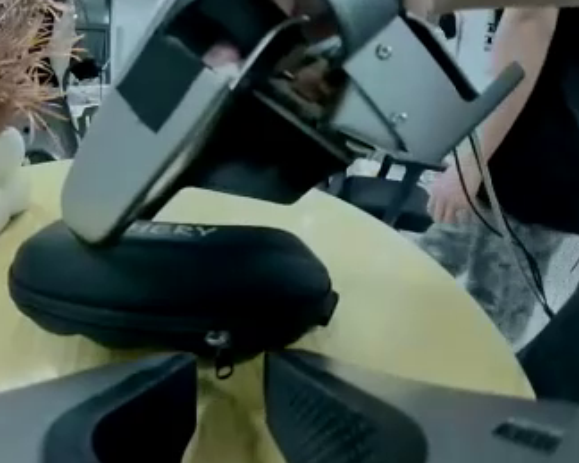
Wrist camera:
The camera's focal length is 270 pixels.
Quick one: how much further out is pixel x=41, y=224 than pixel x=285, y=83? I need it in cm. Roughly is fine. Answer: 5 centimeters.
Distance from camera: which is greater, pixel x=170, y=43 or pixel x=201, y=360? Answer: Pixel x=201, y=360.
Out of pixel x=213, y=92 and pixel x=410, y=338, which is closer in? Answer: Pixel x=213, y=92.
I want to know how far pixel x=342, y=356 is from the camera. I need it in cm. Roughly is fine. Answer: 14 centimeters.
